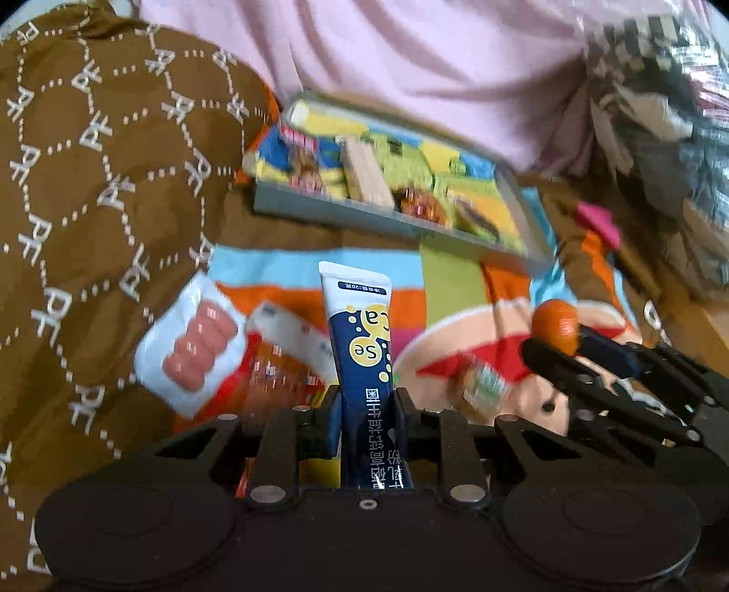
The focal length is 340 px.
Does the gap between the lens and pixel (267, 224) exceed 20 centimeters? Yes.
Less than 88 centimeters from the camera: is that where pixel (375, 69) is? Yes.
What distance is pixel (240, 296) from the camera at in cm? 26.0 centimeters.
Assess if pixel (621, 222) is at a larger distance from the camera than pixel (345, 165). Yes.
How much farther away does pixel (502, 237) sit than pixel (101, 271) in cm? 18.7 centimeters.
